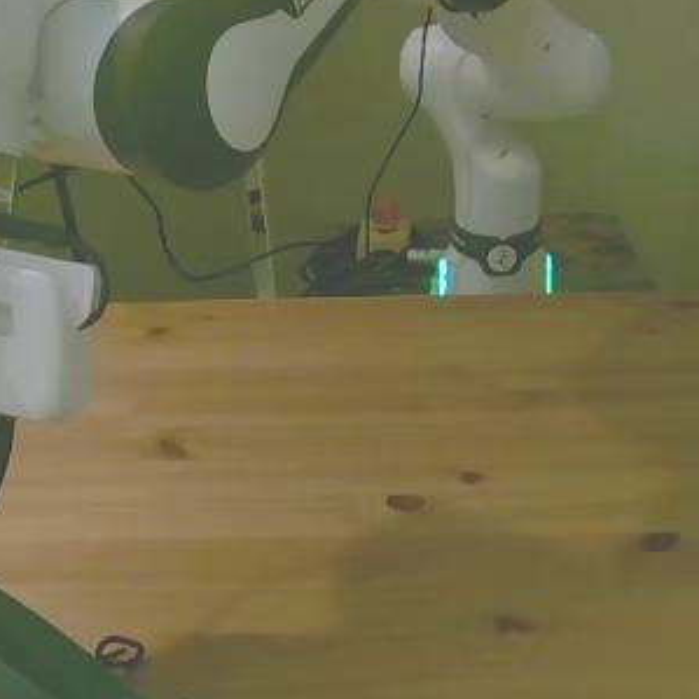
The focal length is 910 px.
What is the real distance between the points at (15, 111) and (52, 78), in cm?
2.8
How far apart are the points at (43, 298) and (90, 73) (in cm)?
11.7
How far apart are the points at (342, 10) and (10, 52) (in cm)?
20.3
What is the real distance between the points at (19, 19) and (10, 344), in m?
0.157
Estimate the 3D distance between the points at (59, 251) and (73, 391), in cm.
6.9
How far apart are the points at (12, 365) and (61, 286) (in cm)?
4.5
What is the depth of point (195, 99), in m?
0.438
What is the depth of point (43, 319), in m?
0.431
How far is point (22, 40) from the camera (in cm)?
44.3
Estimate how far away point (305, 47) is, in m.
0.515
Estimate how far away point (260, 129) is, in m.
0.473
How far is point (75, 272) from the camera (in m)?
0.442
